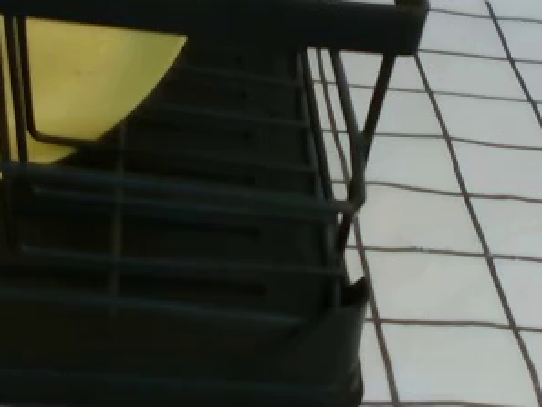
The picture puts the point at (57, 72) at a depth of thirty-five centimetres.
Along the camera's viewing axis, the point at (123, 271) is thirty-three centimetres out.
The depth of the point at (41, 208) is thirty-five centimetres.
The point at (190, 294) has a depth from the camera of thirty-three centimetres.
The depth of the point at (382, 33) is twenty-five centimetres.
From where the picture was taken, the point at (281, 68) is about forty-five centimetres away.
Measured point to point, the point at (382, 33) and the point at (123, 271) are twelve centimetres apart.
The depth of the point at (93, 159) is thirty-eight centimetres.
